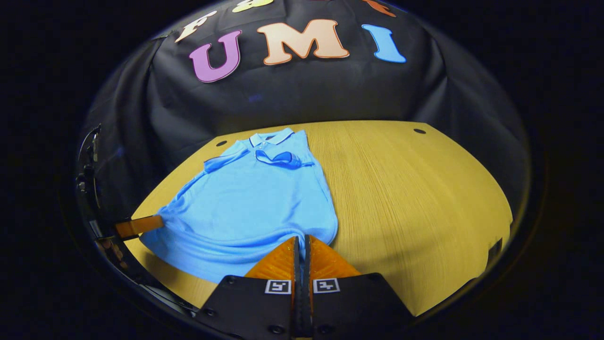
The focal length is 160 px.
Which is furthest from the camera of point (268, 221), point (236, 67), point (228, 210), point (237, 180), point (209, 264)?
point (236, 67)

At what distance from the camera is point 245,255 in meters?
0.159

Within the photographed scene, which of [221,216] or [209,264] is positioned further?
[221,216]

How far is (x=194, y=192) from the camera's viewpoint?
0.996 feet

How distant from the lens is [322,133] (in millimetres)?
502

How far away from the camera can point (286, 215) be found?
0.748 feet

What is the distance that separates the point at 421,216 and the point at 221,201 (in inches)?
14.32

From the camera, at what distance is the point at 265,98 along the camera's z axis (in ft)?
1.840

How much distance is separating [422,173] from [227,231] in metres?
0.400

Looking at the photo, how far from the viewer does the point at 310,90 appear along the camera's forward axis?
1.753 feet

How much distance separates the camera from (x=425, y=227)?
0.512 ft

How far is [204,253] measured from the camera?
157 millimetres

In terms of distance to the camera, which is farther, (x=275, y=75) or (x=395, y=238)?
(x=275, y=75)

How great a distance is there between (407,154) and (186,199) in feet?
1.872

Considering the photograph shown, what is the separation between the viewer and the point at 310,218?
0.217 m

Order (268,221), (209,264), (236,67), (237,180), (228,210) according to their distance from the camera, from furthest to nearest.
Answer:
(236,67)
(237,180)
(228,210)
(268,221)
(209,264)

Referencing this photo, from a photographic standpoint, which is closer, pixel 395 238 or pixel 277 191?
pixel 395 238

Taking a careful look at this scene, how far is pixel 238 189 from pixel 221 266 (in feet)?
0.617

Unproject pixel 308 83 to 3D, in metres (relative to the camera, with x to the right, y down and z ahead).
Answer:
(0.023, -0.414, 0.514)

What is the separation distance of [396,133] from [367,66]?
13.84 inches

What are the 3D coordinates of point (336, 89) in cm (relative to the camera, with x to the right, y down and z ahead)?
(14.0, -39.6, 52.2)

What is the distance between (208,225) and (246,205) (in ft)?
0.285

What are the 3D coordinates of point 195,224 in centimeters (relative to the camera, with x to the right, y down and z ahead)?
(-20.4, 10.9, 22.0)
